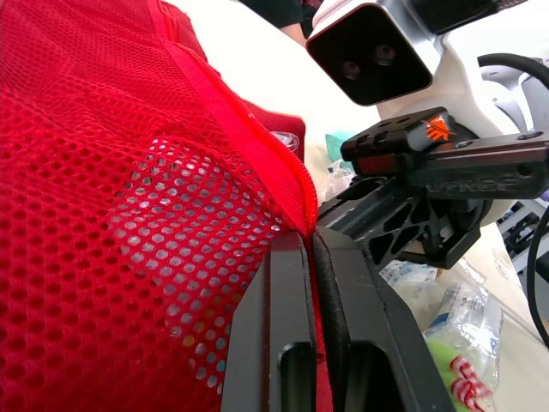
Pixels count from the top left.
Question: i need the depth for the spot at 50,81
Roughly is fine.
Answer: From where the picture was taken, the spot at 50,81 is about 0.13 m away.

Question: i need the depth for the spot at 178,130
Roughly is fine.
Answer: From where the picture was taken, the spot at 178,130 is about 0.13 m away.

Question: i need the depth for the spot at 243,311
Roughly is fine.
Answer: From where the picture was taken, the spot at 243,311 is about 0.07 m away.

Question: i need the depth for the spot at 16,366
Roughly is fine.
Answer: From where the picture was taken, the spot at 16,366 is about 0.07 m away.

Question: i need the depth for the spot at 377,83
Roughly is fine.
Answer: From where the picture was taken, the spot at 377,83 is about 0.13 m away.

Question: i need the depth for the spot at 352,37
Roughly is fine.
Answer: From where the picture was taken, the spot at 352,37 is about 0.12 m away.

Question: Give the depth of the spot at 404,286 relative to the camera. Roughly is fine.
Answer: Measured from the camera, the spot at 404,286 is 0.22 m away.

